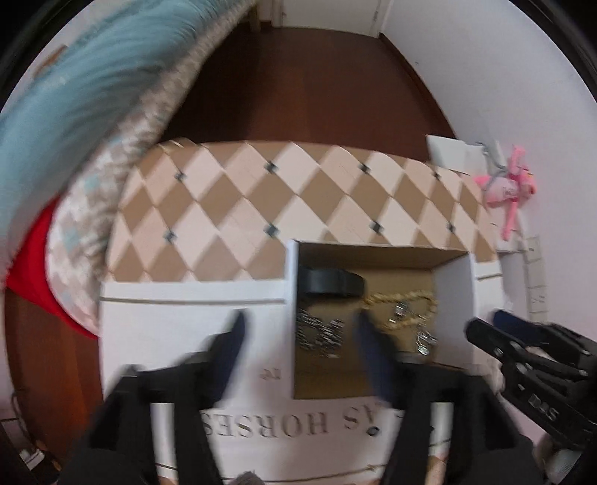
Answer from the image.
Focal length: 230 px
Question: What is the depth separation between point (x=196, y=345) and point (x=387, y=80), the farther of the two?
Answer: Looks like 32.6 inches.

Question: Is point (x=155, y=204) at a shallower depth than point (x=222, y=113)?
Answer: yep

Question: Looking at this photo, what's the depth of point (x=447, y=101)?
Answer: I'd say 32.2 inches.

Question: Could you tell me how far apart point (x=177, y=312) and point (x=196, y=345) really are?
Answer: approx 1.6 inches

